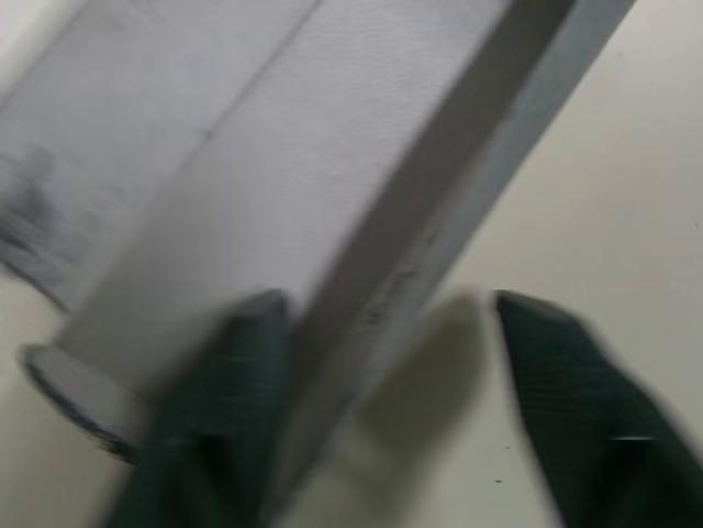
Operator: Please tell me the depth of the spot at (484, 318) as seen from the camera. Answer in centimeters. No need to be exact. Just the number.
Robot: 10
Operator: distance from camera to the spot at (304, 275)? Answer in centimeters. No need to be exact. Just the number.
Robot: 11
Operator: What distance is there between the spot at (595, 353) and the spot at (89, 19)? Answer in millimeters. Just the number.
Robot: 142
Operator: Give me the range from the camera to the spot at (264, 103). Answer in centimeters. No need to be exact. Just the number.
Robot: 11
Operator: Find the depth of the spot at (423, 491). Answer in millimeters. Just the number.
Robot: 98
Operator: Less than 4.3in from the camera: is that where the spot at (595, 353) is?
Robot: yes
